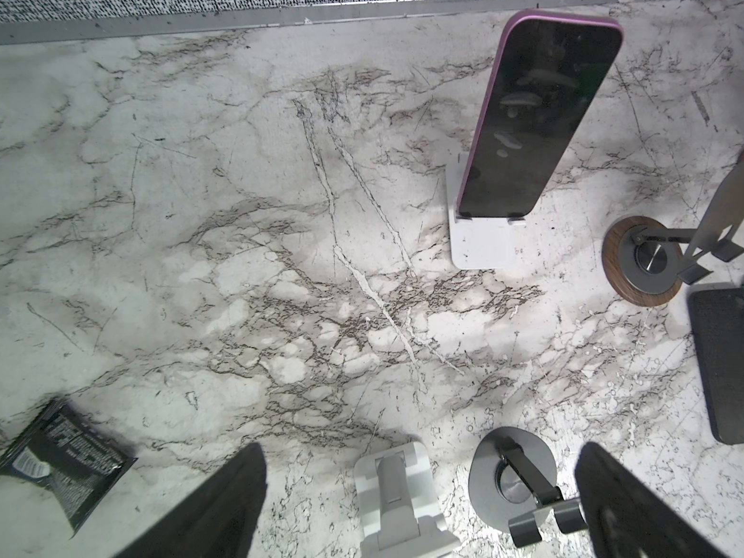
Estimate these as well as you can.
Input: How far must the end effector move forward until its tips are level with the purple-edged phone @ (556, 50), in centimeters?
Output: around 15.5 cm
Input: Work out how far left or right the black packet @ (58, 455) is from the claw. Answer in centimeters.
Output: left 26.7 cm
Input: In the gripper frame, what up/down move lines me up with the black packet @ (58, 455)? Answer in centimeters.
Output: down 12.8 cm
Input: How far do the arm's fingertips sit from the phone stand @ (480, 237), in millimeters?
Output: around 255 mm
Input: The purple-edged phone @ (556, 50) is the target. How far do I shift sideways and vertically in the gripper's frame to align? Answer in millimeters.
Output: right 80 mm, up 115 mm
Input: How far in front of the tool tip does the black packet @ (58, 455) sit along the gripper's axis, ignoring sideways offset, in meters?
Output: around 0.100 m
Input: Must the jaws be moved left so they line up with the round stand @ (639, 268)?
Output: no
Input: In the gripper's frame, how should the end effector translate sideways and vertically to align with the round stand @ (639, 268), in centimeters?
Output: right 23.5 cm, down 5.4 cm
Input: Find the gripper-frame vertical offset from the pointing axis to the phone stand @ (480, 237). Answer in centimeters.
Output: down 2.2 cm
